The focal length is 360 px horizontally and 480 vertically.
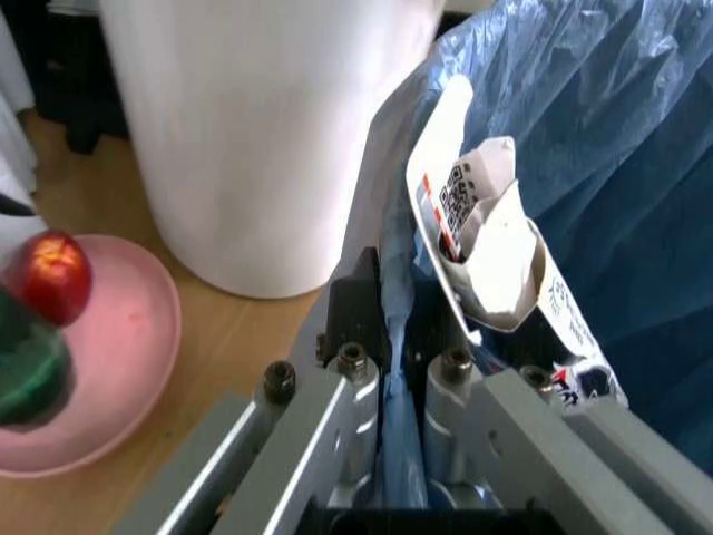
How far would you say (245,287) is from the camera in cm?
46.3

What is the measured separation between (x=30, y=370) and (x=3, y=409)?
0.032 metres

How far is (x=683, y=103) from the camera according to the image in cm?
16.4

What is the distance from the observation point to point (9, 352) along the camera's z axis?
29.8 centimetres

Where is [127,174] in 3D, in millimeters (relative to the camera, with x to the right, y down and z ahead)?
(-328, -103, 509)

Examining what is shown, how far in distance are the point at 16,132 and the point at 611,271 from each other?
1.987 ft

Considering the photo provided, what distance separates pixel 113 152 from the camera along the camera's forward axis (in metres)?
0.519

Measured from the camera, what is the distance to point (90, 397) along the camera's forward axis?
1.225 feet

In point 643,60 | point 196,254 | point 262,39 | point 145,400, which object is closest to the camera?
point 643,60

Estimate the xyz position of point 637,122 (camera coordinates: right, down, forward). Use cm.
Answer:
(13.7, -5.4, 17.2)

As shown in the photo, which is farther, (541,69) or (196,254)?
(196,254)

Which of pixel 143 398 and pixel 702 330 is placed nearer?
pixel 702 330

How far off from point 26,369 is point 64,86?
354 mm

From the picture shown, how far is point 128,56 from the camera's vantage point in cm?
31.3

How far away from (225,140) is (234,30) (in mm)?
83

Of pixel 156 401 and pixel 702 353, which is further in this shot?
pixel 156 401

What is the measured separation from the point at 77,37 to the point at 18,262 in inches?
13.32

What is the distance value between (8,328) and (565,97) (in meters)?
0.421

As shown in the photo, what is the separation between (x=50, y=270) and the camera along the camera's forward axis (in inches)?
13.71

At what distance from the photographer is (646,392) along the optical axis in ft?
0.674

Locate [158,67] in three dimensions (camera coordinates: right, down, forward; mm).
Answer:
(-166, -128, 298)

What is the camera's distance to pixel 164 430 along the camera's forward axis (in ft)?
1.260

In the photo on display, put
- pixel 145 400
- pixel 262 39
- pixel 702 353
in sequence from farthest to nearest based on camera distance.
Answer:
pixel 145 400, pixel 262 39, pixel 702 353
